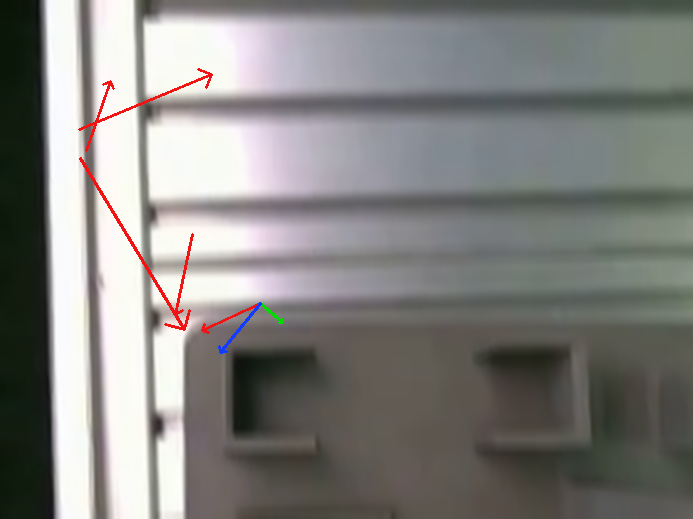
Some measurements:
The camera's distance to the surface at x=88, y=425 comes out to 36 centimeters.
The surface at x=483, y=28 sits 40 centimeters from the camera.
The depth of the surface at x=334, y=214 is 38 centimeters.
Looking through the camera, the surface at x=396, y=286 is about 38 centimeters away.
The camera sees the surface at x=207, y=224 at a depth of 38 centimeters.
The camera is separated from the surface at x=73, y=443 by 36 centimeters.
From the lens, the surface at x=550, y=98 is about 40 centimeters away.
